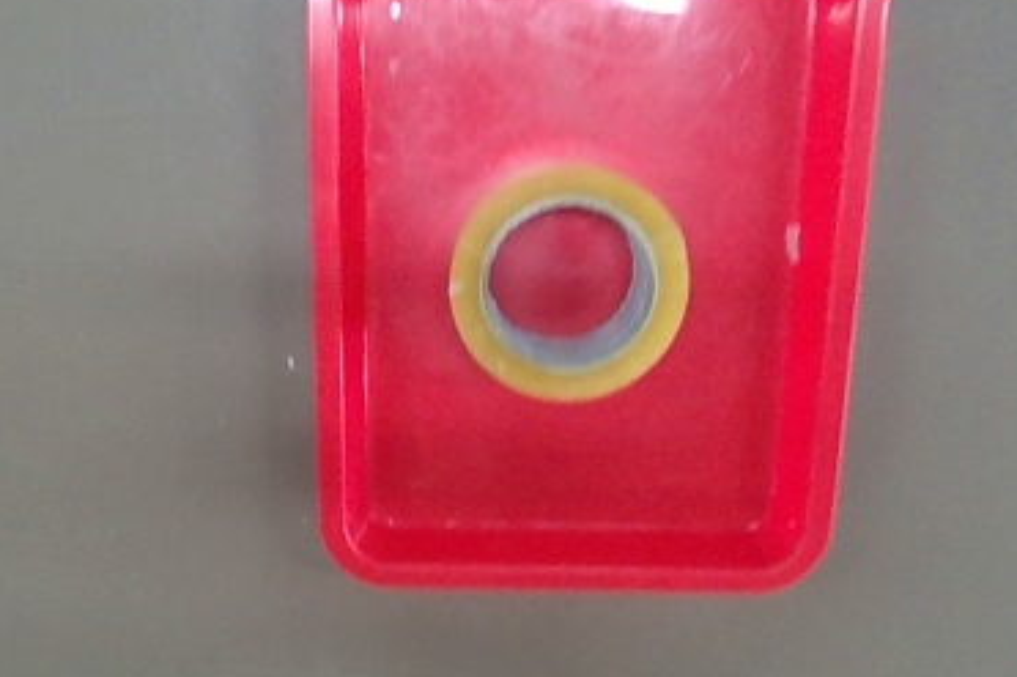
(1) Is the tape at (568, 368)'s width bigger than 80 millimeters?
Solution: yep
(2) Let me know the depth of the red tray at (659, 78). I need it in mm. A rough figure will do.
Solution: Roughly 517 millimeters from the viewpoint.
